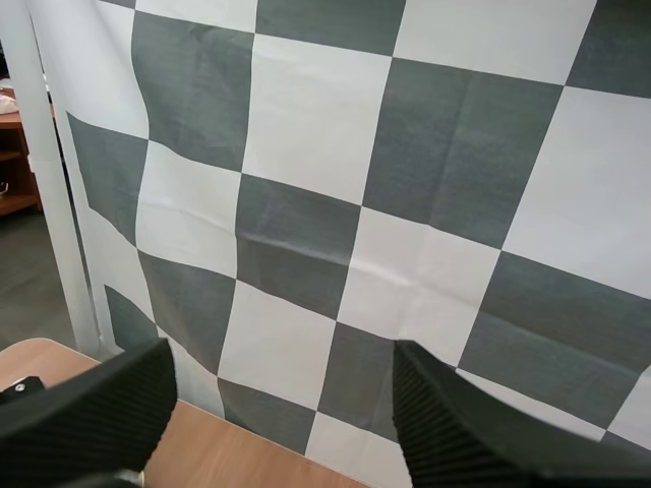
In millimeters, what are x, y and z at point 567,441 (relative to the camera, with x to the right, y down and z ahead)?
(38, 31, 62)

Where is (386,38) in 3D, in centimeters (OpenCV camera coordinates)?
(5.6, -20.2, 37.7)

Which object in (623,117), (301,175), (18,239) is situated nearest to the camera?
(623,117)

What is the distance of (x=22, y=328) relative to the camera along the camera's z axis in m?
1.64

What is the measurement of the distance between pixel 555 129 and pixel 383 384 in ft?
1.16

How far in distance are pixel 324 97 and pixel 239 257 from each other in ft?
0.78

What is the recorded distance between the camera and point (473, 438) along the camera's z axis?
2.59 inches

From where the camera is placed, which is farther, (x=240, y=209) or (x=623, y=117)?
(x=240, y=209)

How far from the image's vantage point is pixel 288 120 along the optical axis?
441 mm

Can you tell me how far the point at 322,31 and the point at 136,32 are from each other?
23.9cm

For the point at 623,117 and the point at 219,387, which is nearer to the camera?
the point at 623,117

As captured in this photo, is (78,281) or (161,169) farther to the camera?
(78,281)

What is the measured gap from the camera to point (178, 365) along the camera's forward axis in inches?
26.14

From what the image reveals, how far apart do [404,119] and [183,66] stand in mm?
271

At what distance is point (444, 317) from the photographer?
1.480 ft

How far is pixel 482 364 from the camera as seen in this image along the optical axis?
0.45m

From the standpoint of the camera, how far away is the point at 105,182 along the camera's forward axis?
1.904 feet

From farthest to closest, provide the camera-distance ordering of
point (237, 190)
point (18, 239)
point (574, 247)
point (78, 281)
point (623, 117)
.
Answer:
point (18, 239)
point (78, 281)
point (237, 190)
point (574, 247)
point (623, 117)

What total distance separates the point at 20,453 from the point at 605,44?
0.42 meters

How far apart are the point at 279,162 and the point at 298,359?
272 mm

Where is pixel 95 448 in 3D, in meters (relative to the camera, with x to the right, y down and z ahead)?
(-0.048, 0.041, 0.080)

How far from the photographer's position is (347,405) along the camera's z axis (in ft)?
1.79

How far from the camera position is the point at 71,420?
7.3cm
